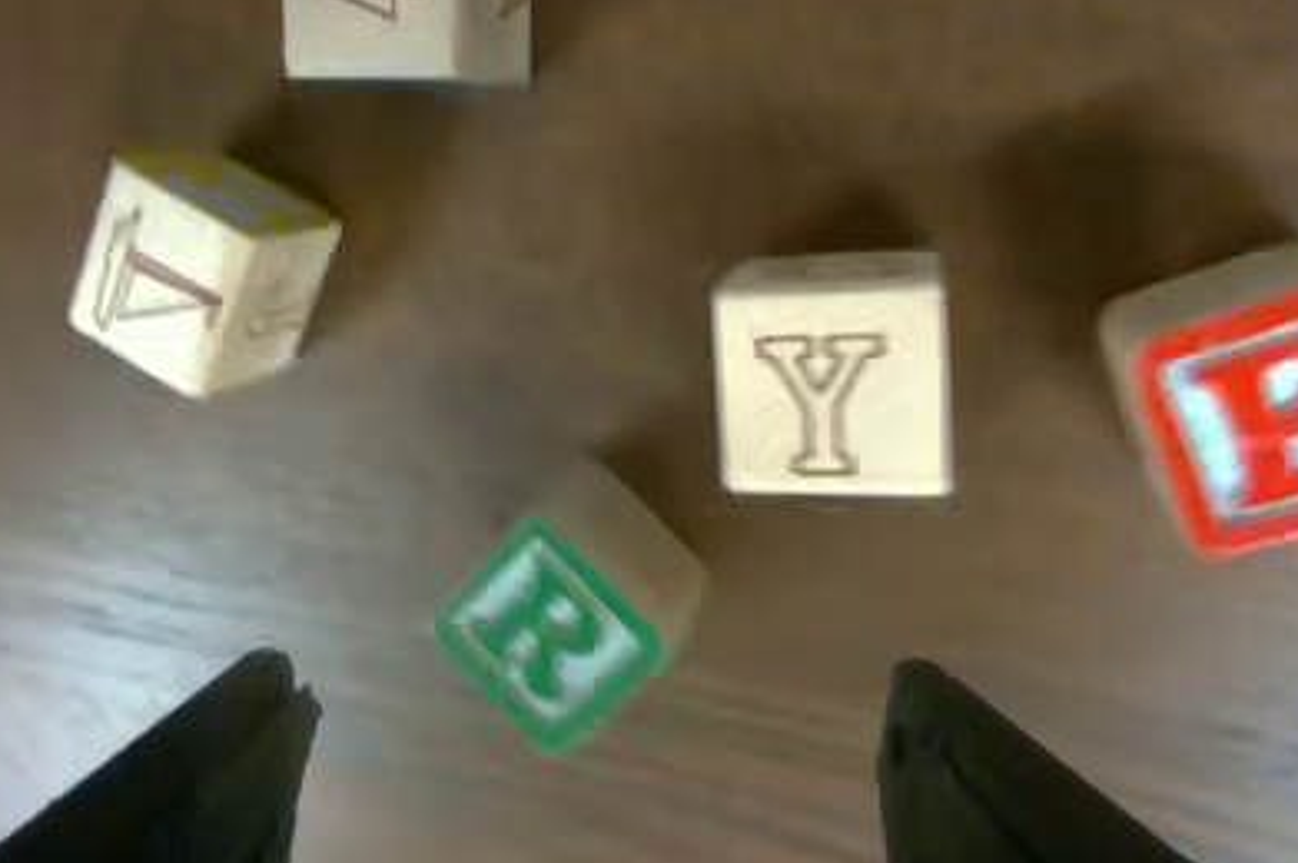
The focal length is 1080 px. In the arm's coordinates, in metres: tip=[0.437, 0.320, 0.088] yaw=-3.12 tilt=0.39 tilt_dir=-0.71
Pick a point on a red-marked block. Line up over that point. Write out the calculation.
Red-marked block: at (1269, 373)
Going straight down, the gripper lands at: (715, 491)
Error right in the image ≈ 0.068 m
Error up in the image ≈ 0.023 m
Image right, in the arm's axes = (cos(yaw), sin(yaw)) = (cos(-3.12), sin(-3.12)) = (-1.000, -0.022)
Image up, in the arm's axes = (-sin(yaw), cos(yaw)) = (0.022, -1.000)
Move = error right × image right + error up × image up = 0.068 × (-1.000, -0.022) + 0.023 × (0.022, -1.000) = (-0.067, -0.024) m
Goal = tip + move = (0.437, 0.320) + (-0.067, -0.024) = (0.370, 0.296) m
Distance to move = √((-0.067)² + (-0.024)²) = 0.071 m
Lined up to begin with (within 0.02 m)? 0.071 ≥ 0.02, so no
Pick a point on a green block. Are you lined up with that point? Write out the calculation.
Green block: at (539, 628)
Going straight down, the gripper lands at: (715, 491)
Error right in the image ≈ -0.027 m
Error up in the image ≈ -0.025 m
Image right, in the arm's axes = (cos(yaw), sin(yaw)) = (cos(-3.12), sin(-3.12)) = (-1.000, -0.022)
Image up, in the arm's axes = (-sin(yaw), cos(yaw)) = (0.022, -1.000)
Move = error right × image right + error up × image up = -0.027 × (-1.000, -0.022) + (-0.025) × (0.022, -1.000) = (0.026, 0.026) m
Goal = tip + move = (0.437, 0.320) + (0.026, 0.026) = (0.463, 0.346) m
Distance to move = √(0.026² + 0.026²) = 0.037 m
Lined up (within 0.02 m)? 0.037 ≥ 0.02, so no
